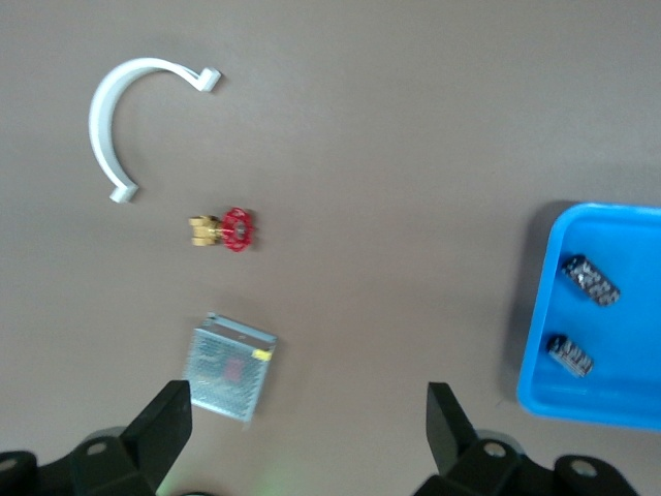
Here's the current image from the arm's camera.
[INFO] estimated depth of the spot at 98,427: 23.7 in
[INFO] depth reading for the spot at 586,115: 16.9 in
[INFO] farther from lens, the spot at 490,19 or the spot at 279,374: The spot at 279,374
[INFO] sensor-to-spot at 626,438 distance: 20.5 in
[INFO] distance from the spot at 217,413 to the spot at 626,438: 21.8 in
